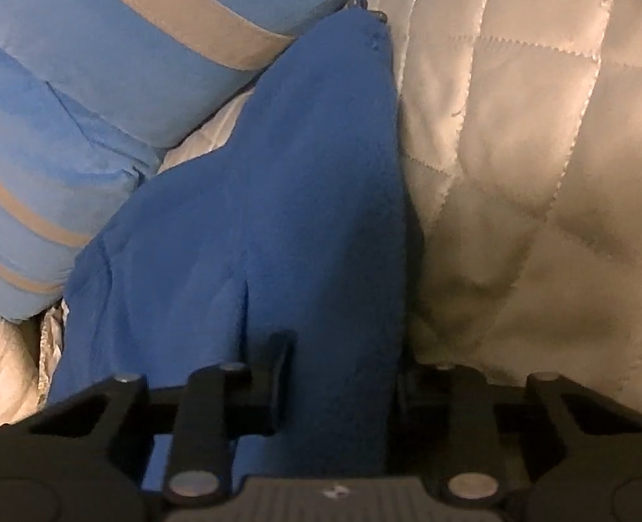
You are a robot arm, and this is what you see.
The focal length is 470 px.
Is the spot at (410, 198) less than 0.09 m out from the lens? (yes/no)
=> No.
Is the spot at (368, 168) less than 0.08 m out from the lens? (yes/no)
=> No.
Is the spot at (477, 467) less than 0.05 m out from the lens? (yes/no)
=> No.
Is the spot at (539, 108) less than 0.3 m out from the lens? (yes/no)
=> Yes.
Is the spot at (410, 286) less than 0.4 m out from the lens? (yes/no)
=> Yes.
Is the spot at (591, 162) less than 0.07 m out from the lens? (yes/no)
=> No.
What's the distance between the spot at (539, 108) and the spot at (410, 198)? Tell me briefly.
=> 0.067 m
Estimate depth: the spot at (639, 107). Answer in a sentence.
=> That's 0.099 m.
